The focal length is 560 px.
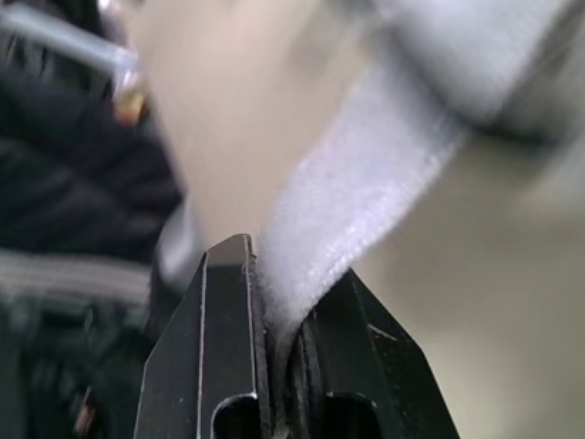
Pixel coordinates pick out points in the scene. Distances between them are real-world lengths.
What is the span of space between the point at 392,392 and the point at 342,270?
0.017m

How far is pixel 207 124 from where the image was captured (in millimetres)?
200

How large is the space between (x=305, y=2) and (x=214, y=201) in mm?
72

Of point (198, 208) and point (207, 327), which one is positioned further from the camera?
point (198, 208)

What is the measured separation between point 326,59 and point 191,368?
0.124 meters

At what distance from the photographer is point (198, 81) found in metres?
0.208

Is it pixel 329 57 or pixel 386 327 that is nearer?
pixel 386 327

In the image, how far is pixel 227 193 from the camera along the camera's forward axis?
18.7 centimetres

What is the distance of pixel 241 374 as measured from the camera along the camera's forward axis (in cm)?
6.3

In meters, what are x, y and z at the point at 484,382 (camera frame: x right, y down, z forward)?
(0.041, 0.035, 0.125)

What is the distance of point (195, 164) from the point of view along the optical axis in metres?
0.200

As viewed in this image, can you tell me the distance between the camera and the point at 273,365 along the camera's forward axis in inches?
2.86

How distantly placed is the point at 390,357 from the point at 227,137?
0.135 m

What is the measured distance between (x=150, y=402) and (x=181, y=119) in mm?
161

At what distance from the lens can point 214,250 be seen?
85 mm

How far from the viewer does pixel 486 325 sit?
0.127m

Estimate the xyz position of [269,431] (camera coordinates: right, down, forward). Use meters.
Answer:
(-0.003, 0.024, 0.064)

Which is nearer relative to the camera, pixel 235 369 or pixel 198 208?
pixel 235 369

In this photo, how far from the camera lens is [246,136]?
0.608 ft

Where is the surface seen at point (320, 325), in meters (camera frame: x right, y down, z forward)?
(0.003, 0.013, 0.070)
